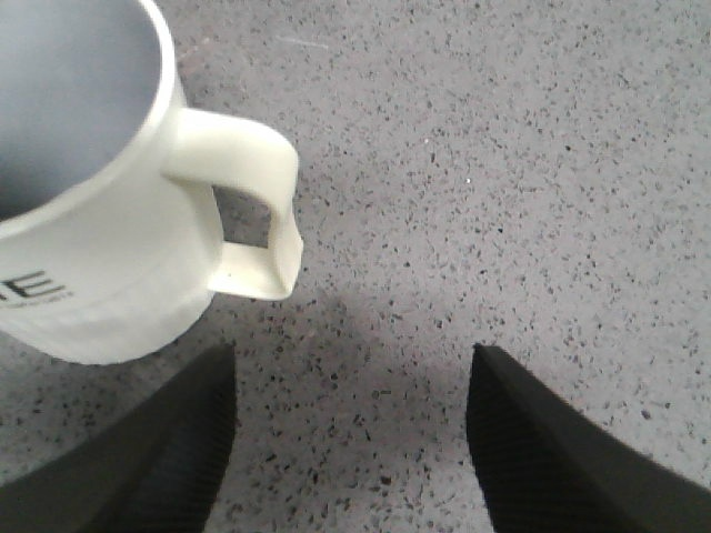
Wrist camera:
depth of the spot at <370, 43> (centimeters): 25.4
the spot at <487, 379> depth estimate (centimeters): 9.8
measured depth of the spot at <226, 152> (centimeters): 12.3
